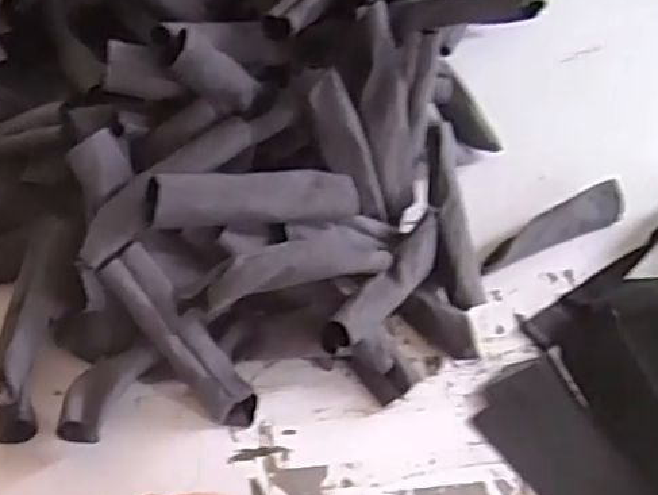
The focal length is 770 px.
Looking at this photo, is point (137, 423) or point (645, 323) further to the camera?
point (645, 323)

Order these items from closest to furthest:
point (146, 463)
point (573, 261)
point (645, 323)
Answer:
1. point (146, 463)
2. point (645, 323)
3. point (573, 261)

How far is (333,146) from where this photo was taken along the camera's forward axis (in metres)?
0.568

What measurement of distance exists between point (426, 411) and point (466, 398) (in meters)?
0.033

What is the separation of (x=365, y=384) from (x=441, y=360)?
6.9 cm

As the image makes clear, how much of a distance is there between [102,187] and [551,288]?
36.3 cm

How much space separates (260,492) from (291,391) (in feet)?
0.261

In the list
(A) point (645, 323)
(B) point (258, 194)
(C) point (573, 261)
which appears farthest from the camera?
(C) point (573, 261)

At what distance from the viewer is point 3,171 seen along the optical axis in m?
0.543

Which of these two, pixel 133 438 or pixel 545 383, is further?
pixel 545 383

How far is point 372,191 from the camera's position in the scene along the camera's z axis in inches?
23.27

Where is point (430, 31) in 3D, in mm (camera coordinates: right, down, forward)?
(70, -154, 596)

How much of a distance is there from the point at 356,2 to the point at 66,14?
217mm

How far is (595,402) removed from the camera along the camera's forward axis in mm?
577

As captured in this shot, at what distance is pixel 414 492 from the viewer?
0.516 m

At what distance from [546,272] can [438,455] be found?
0.200m

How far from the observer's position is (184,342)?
492 mm

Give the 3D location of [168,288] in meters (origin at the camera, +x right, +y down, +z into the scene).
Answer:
(-0.104, 0.026, 0.492)

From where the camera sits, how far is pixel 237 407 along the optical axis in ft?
1.692

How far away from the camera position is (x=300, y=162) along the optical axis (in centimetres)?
59.9

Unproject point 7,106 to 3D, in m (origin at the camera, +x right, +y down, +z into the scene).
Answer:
(-0.253, -0.112, 0.592)

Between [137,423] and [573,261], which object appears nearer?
[137,423]

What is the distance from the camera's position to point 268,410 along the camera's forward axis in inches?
20.83
